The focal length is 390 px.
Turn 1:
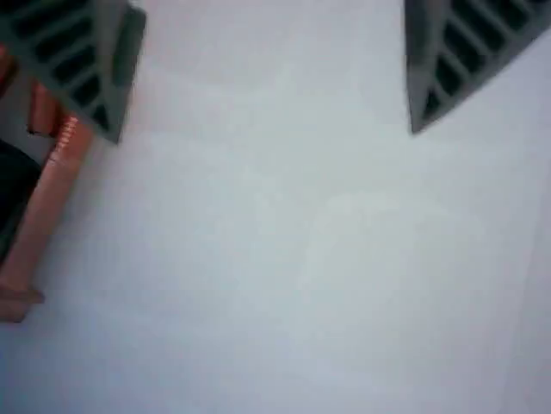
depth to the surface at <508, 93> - 23.4 centimetres.
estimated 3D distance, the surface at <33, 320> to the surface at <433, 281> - 23.5 centimetres.
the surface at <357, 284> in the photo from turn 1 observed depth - 23.2 centimetres.
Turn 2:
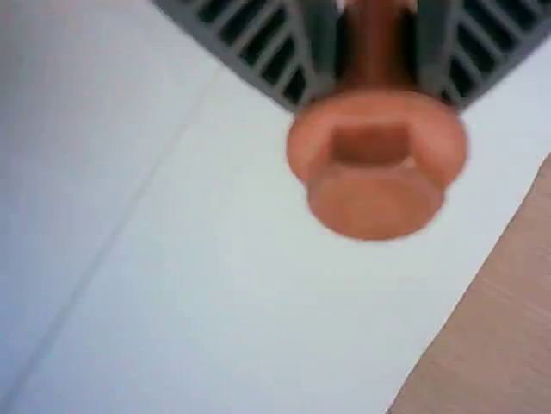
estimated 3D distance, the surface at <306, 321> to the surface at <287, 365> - 2.9 centimetres.
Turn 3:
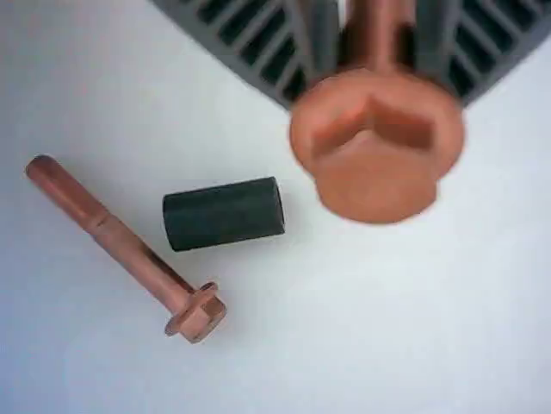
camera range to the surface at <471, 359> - 27.2 centimetres.
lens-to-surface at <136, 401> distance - 28.0 centimetres.
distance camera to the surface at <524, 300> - 27.1 centimetres.
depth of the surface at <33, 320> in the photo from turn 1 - 22.6 centimetres.
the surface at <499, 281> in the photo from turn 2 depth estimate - 25.0 centimetres.
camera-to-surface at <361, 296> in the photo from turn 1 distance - 23.2 centimetres.
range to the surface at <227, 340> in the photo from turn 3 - 27.8 centimetres.
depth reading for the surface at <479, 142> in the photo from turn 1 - 23.4 centimetres.
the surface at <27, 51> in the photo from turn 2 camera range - 31.8 centimetres.
